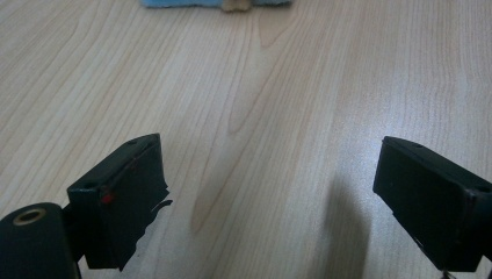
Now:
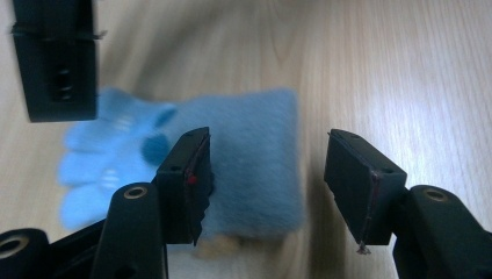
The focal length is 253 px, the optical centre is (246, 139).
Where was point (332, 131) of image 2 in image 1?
on the gripper
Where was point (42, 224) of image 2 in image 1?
out of view
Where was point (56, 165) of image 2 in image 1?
out of view
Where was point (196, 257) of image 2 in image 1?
[221, 16]
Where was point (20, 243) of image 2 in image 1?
on the gripper
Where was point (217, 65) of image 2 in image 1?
out of view
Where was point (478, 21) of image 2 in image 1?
out of view
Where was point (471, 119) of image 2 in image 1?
out of view
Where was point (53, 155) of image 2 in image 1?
out of view
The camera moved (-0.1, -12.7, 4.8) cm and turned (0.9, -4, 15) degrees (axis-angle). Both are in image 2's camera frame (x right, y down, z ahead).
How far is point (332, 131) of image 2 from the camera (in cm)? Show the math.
Same point in image 1: it moves with the camera, so can't triangulate
Estimated depth ~ 9.4 cm
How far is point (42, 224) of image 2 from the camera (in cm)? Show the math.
Same point in image 1: out of view, so can't triangulate
Estimated depth ~ 14.6 cm
